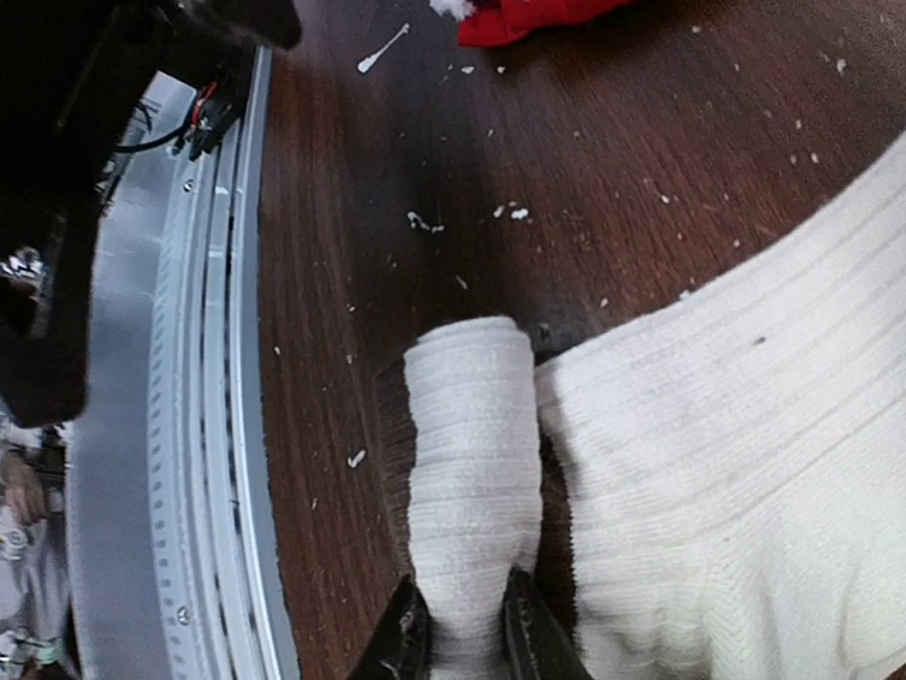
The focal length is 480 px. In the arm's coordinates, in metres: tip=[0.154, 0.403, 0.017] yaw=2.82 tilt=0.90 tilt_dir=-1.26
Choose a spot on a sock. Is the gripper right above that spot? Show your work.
Sock: at (476, 473)
Spot straight below the gripper: (499, 583)
Offset right in the image ≈ 0.013 m (as if seen from straight overhead; perspective puts the point's pixel left of the landing spot)
Offset up in the image ≈ 0.027 m
Image right, in the arm's axes = (cos(yaw), sin(yaw)) = (cos(2.82), sin(2.82)) = (-0.949, 0.316)
Image up, in the arm's axes = (-sin(yaw), cos(yaw)) = (-0.316, -0.949)
Move = offset right · image right + offset up · image up = 0.013 · (-0.949, 0.316) + 0.027 · (-0.316, -0.949) = (-0.021, -0.022) m
Target = tip + move = (0.154, 0.403) + (-0.021, -0.022) = (0.133, 0.381) m
Length of the move = √((-0.021)² + (-0.022)²) = 0.030 m
Lined up (within 0.02 m)? 0.030 ≥ 0.02, so no
